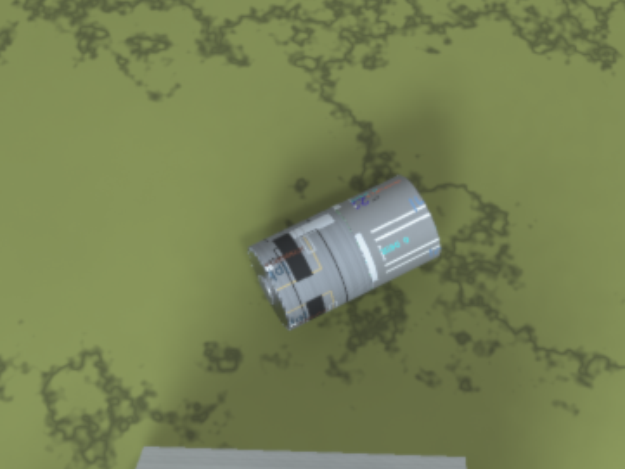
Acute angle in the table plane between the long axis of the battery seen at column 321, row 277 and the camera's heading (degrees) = 66
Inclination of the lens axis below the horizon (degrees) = 64
